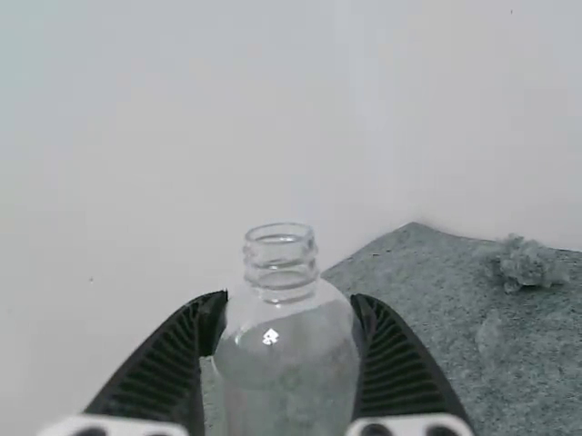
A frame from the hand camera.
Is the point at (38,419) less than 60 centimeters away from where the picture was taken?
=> Yes
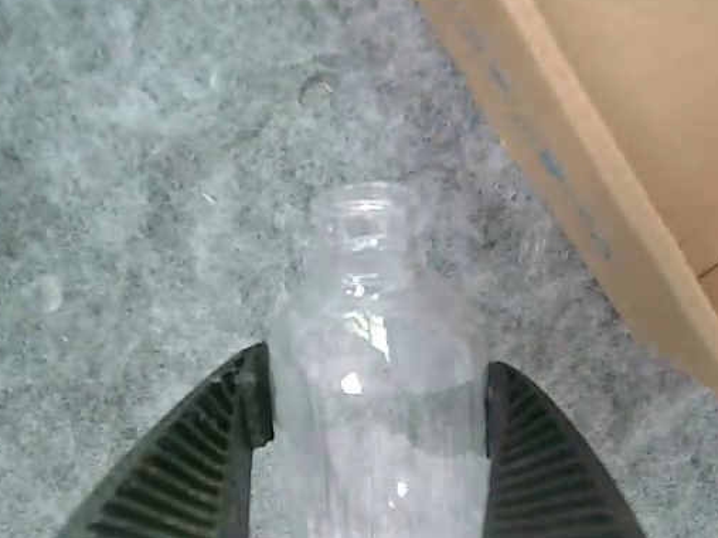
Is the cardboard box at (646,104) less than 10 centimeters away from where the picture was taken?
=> No
